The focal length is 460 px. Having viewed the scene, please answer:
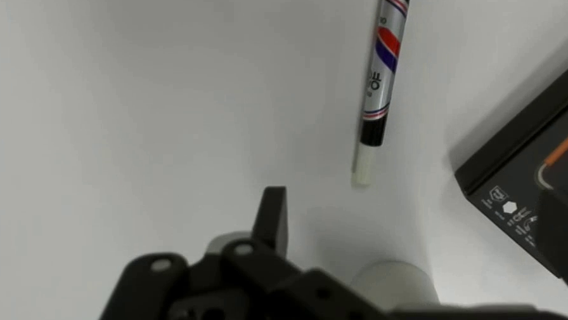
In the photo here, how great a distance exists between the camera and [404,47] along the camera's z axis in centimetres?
27.7

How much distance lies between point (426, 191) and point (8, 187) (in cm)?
30.3

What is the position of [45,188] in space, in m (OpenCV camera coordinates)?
(-0.173, 0.021, 0.359)

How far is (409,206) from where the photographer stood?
1.049ft

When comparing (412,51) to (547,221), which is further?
(412,51)

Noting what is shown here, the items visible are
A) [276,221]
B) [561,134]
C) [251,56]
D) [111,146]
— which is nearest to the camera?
[276,221]

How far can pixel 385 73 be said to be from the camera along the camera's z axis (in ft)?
0.89

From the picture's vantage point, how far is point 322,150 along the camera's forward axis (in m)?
0.31

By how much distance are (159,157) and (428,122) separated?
185mm

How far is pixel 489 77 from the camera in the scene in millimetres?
276

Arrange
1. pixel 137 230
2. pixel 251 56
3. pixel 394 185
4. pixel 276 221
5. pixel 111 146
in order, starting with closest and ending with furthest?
pixel 276 221 → pixel 251 56 → pixel 394 185 → pixel 111 146 → pixel 137 230

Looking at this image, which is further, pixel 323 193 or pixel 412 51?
pixel 323 193

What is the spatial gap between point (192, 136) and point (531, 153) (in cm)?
21.6

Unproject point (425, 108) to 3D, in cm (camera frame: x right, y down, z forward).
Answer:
(9.0, -3.3, 29.0)

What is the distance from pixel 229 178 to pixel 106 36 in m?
0.12

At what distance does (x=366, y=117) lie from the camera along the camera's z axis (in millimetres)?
288

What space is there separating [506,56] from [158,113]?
0.23 m

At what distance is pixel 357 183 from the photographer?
319mm

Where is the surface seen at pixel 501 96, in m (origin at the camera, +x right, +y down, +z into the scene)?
(0.136, -0.040, 0.279)

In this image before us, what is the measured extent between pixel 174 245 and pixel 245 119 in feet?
0.39

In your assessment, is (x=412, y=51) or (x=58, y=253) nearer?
(x=412, y=51)

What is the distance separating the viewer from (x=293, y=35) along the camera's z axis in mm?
284

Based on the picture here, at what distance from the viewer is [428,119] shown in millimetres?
292
